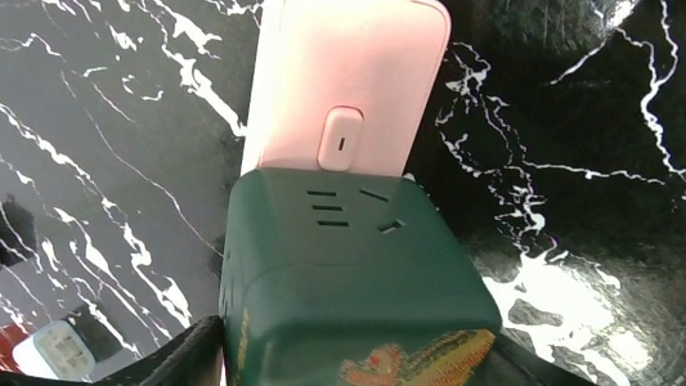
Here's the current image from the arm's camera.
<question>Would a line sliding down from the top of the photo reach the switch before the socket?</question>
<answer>No</answer>
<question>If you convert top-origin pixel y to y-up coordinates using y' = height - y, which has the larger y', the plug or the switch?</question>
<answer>The switch</answer>
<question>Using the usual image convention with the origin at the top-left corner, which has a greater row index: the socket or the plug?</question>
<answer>The plug</answer>
